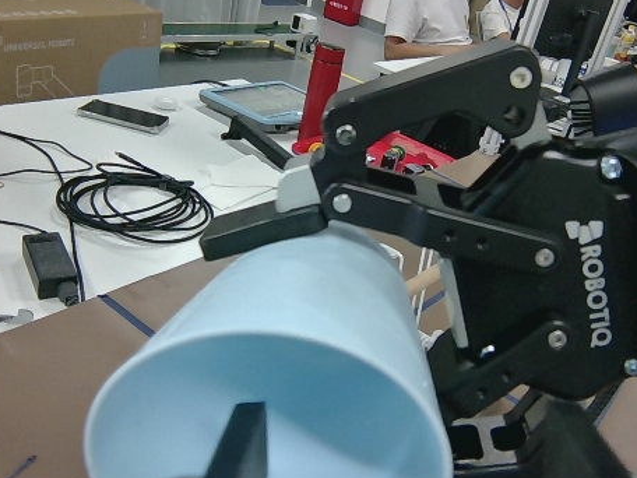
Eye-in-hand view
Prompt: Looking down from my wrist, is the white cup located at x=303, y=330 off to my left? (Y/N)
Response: Y

